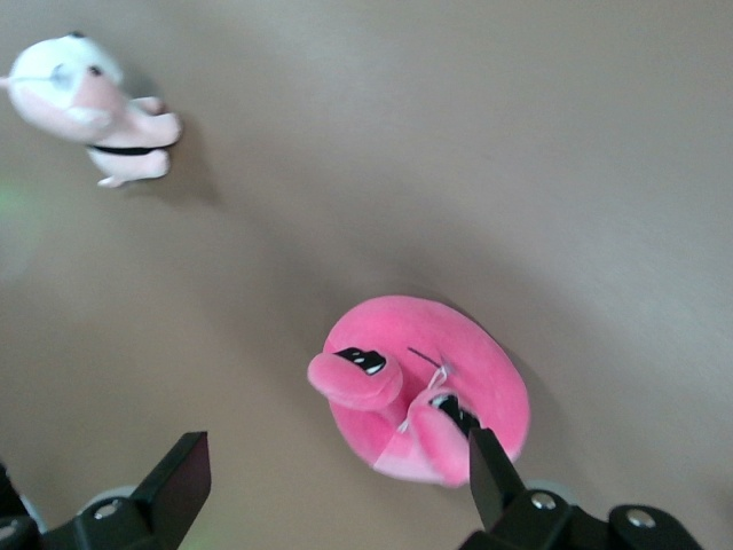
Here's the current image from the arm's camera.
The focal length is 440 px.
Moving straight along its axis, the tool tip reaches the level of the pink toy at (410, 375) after 14.2 cm.
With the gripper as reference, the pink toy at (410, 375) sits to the right.
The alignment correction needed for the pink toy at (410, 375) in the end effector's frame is 4.1 cm right and 2.5 cm down.
